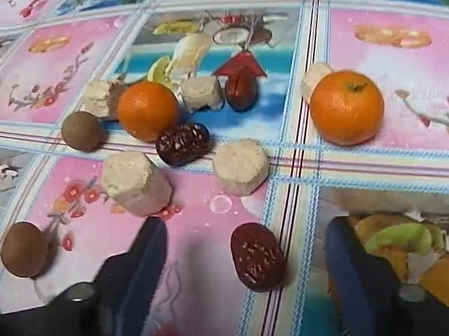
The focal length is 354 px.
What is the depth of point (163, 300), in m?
0.13
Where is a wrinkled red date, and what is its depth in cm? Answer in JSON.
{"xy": [258, 256], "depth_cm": 12.2}
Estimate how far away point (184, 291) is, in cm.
12.9
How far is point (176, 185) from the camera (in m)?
0.16
